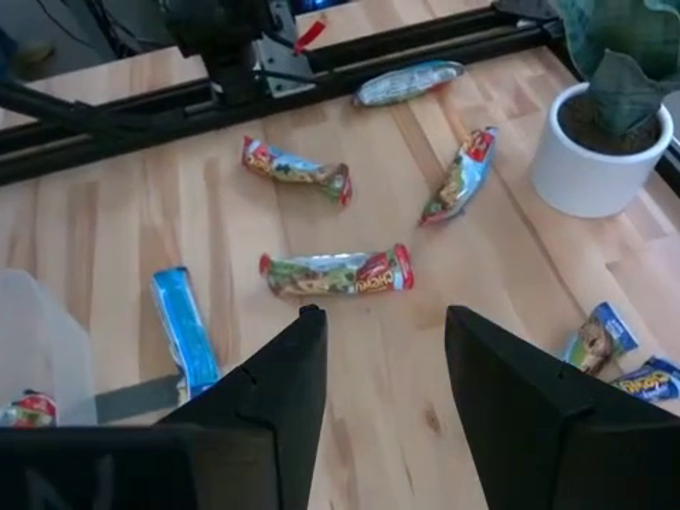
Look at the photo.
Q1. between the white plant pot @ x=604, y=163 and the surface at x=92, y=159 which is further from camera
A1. the surface at x=92, y=159

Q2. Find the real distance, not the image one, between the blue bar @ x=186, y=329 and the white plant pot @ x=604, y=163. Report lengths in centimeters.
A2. approximately 35.0 centimeters

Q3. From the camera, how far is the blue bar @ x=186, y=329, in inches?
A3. approximately 14.5 inches

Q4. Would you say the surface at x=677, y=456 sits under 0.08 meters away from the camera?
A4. yes

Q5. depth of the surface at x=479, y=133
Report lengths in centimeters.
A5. approximately 44.3 centimeters

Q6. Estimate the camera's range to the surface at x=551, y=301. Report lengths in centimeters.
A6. approximately 36.7 centimeters

